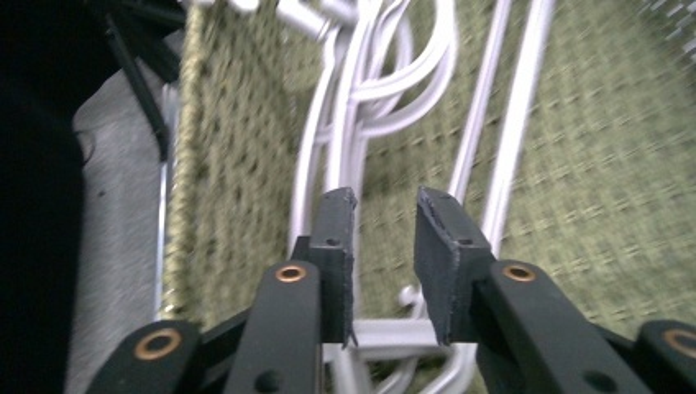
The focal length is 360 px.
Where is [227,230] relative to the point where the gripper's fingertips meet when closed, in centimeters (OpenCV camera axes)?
(-6.0, 0.6, 3.3)

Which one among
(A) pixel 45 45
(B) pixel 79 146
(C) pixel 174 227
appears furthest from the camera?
(B) pixel 79 146

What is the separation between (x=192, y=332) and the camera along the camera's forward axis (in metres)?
0.060

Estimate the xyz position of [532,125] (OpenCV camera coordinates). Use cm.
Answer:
(11.5, -4.5, 22.2)

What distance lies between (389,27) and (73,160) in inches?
48.91

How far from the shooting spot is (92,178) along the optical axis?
45.68 inches

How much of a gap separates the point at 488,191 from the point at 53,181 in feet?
3.946

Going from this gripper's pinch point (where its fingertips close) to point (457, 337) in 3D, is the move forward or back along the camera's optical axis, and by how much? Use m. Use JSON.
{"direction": "back", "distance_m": 0.034}

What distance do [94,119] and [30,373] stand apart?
0.837 metres

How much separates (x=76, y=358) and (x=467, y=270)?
116.8 centimetres

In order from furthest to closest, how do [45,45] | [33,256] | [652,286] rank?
[45,45], [33,256], [652,286]

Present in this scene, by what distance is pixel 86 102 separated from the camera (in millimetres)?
1201

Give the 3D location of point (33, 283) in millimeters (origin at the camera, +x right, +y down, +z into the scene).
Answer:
(-764, 209, 857)

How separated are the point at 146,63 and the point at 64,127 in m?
0.318

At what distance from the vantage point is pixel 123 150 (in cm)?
117.3

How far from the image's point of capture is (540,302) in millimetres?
61

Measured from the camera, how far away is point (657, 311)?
0.171 metres

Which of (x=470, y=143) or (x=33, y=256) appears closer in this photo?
(x=470, y=143)

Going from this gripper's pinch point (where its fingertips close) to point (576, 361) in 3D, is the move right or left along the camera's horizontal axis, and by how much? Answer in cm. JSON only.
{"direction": "right", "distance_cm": 2.2}

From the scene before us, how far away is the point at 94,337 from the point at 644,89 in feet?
3.871

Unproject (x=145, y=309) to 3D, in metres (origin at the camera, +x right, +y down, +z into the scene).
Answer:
(-0.531, 0.294, 0.925)

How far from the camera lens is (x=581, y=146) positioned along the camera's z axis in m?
0.209

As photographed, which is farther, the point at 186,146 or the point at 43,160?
the point at 43,160

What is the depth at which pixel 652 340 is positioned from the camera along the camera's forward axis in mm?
55

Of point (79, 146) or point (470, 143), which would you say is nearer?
point (470, 143)

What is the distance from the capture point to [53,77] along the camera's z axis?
1035 mm

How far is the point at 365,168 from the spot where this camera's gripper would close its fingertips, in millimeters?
132
